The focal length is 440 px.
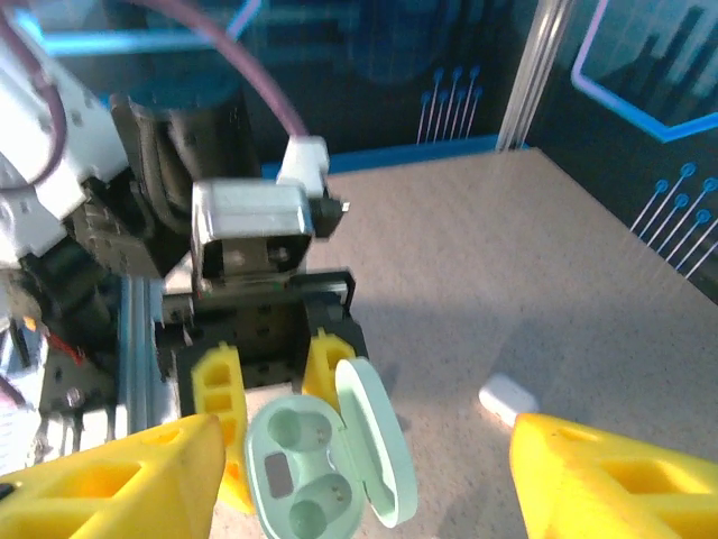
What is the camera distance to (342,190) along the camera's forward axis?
0.73 metres

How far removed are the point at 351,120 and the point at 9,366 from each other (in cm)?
60.9

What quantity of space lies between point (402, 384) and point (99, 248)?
0.32 metres

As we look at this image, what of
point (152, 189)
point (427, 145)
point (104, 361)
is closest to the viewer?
point (152, 189)

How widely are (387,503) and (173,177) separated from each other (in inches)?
7.29

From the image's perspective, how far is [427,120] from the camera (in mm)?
836

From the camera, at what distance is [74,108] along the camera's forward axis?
26.7cm

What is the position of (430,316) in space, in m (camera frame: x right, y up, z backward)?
(0.087, -0.053, -0.552)

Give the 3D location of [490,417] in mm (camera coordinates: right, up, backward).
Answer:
(137, -151, -461)

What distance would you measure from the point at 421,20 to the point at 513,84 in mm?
250

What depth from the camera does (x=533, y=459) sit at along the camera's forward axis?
83 mm

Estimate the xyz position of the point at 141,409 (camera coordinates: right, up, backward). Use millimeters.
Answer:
(-222, -137, -442)

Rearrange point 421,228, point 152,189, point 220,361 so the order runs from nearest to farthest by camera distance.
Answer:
point 220,361 → point 152,189 → point 421,228

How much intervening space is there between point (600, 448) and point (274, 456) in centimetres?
12.6

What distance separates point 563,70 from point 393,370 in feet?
2.10

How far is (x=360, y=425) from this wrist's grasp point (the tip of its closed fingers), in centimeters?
8.8

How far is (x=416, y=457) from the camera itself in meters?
0.43

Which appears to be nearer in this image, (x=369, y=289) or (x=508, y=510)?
(x=508, y=510)

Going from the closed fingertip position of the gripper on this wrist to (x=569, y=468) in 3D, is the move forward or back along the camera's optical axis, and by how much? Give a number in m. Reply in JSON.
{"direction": "back", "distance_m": 0.024}

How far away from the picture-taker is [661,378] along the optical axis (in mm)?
508

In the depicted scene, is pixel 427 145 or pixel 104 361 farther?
pixel 427 145

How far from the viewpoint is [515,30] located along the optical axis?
769mm

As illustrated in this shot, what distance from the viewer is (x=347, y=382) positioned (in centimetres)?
17.2

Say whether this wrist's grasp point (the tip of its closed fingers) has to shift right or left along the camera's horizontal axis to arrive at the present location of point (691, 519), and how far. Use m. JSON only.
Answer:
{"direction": "right", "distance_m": 0.043}

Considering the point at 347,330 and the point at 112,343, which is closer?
the point at 347,330

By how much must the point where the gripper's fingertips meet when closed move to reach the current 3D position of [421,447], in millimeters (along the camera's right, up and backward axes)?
(59, -137, -341)

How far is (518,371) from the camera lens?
19.86 inches
